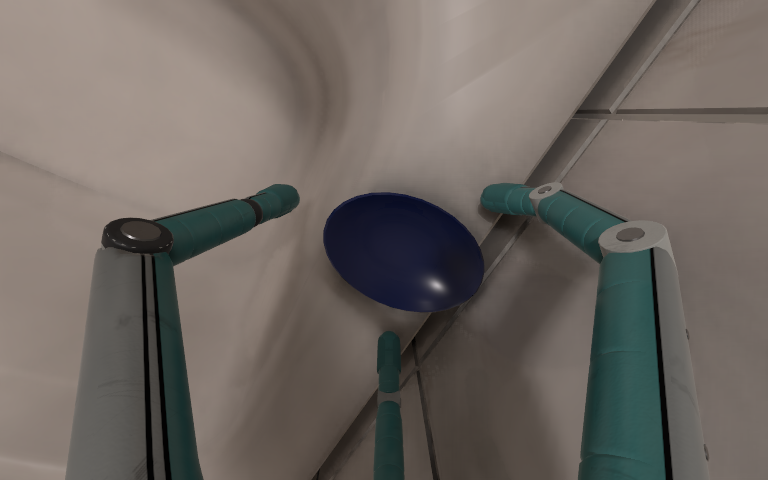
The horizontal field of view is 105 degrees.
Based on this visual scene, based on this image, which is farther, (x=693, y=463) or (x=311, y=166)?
(x=311, y=166)

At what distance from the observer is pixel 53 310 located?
15.88 inches

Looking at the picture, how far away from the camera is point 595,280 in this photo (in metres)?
0.124

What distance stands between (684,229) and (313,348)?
22.4cm

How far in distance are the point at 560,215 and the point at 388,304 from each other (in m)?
0.119

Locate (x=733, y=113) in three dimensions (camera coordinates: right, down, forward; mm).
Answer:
(125, -45, 107)

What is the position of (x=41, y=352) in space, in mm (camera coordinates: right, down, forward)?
(-415, 136, 362)

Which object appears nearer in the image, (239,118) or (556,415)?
(556,415)

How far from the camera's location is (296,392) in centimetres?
25.2

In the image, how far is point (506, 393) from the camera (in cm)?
14.0

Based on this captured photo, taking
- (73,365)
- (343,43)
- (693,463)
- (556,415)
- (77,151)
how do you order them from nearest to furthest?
(693,463) < (556,415) < (343,43) < (73,365) < (77,151)

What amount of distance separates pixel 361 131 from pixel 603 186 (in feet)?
0.527

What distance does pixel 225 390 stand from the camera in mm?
349

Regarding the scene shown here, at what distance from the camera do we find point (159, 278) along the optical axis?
0.225 feet

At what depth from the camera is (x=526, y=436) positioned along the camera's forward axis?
122 mm

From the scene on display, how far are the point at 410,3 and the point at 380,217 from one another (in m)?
0.114

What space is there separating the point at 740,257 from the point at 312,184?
38.2cm

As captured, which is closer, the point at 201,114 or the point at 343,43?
the point at 343,43

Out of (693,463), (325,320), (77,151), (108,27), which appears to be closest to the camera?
(693,463)

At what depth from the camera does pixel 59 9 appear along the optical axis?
1.566 feet

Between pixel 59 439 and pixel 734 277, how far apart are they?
0.528 metres

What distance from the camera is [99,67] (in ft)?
1.672

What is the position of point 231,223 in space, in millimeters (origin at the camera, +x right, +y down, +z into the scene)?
(-55, -6, 108)
